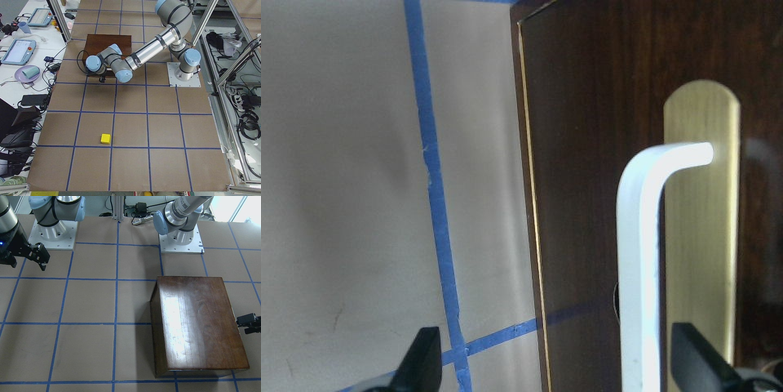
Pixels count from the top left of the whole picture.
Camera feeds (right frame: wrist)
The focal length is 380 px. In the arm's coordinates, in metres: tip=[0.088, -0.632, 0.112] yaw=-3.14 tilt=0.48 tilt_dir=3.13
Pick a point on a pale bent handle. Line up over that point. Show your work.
Pale bent handle: at (640, 270)
Where the gripper would land: (465, 262)
Error right in the image ≈ 0.009 m
Error up in the image ≈ 0.038 m (measured parallel to the ground, though from here the point appears below the landing spot)
Image right, in the arm's axes = (cos(yaw), sin(yaw)) = (cos(-3.14), sin(-3.14)) = (-1.000, -0.002)
Image up, in the arm's axes = (-sin(yaw), cos(yaw)) = (0.002, -1.000)
Move = error right × image right + error up × image up = 0.009 × (-1.000, -0.002) + 0.038 × (0.002, -1.000) = (-0.009, -0.038) m
Goal = tip + move = (0.088, -0.632) + (-0.009, -0.038) = (0.079, -0.670) m
Distance to move = √((-0.009)² + (-0.038)²) = 0.039 m
Already lined up (within 0.02 m)? 0.039 ≥ 0.02, so no
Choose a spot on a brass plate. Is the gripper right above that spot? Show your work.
Brass plate: at (701, 212)
Where the gripper would land: (465, 262)
Error right in the image ≈ 0.038 m
Error up in the image ≈ 0.054 m
Image right, in the arm's axes = (cos(yaw), sin(yaw)) = (cos(-3.14), sin(-3.14)) = (-1.000, -0.002)
Image up, in the arm's axes = (-sin(yaw), cos(yaw)) = (0.002, -1.000)
Move = error right × image right + error up × image up = 0.038 × (-1.000, -0.002) + 0.054 × (0.002, -1.000) = (-0.038, -0.054) m
Goal = tip + move = (0.088, -0.632) + (-0.038, -0.054) = (0.050, -0.686) m
Distance to move = √((-0.038)² + (-0.054)²) = 0.066 m
Lined up (within 0.02 m)? 0.066 ≥ 0.02, so no
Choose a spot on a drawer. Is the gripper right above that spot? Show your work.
Drawer: at (588, 164)
Where the gripper would land: (465, 262)
Error right in the image ≈ 0.045 m
Error up in the image ≈ 0.070 m
Image right, in the arm's axes = (cos(yaw), sin(yaw)) = (cos(-3.14), sin(-3.14)) = (-1.000, -0.002)
Image up, in the arm's axes = (-sin(yaw), cos(yaw)) = (0.002, -1.000)
Move = error right × image right + error up × image up = 0.045 × (-1.000, -0.002) + 0.070 × (0.002, -1.000) = (-0.045, -0.070) m
Goal = tip + move = (0.088, -0.632) + (-0.045, -0.070) = (0.043, -0.702) m
Distance to move = √((-0.045)² + (-0.070)²) = 0.083 m
Lined up (within 0.02 m)? 0.083 ≥ 0.02, so no
